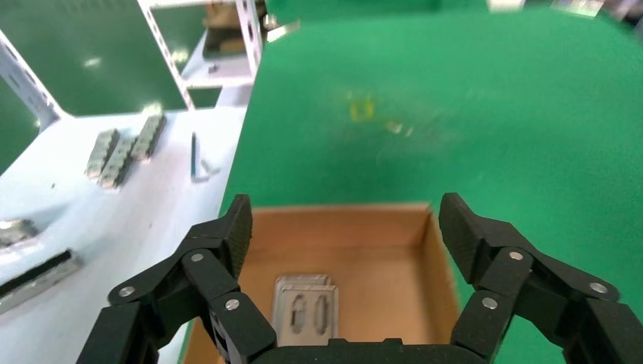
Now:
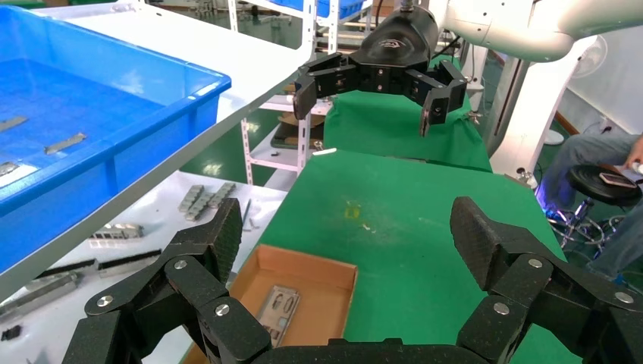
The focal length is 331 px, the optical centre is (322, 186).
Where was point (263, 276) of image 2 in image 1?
[252, 263]
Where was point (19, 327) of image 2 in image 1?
out of view
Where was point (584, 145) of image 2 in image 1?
out of view
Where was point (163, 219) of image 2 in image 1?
[66, 198]
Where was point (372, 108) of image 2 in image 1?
out of view
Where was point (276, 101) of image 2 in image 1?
out of view
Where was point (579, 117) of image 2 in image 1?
out of view
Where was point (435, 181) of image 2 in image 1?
[463, 35]
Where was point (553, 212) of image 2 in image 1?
hidden
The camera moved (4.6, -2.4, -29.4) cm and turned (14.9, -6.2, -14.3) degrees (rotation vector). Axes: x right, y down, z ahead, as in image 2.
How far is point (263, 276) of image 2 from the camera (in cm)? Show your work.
Match in image 1: (252, 263)
Lens distortion: small
Corrected for the turn = (252, 263) rotated by (-14.9, 6.2, 14.3) degrees = (255, 341)
Parallax in y = 341 - 276 = 65 px
Pixels from centre = 341 - 186 = 155 px
Depth = (focal length * move down - pixels from centre * move ahead) / parallax = (331 * (-2.4) - 155 * (-29.4)) / 65 = (-794.4 - (-4557)) / 65 = 3762.6 / 65 = 57.9 cm
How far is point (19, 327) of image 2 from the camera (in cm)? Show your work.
Match in image 1: out of view, so can't triangulate
Depth ~ 60.1 cm
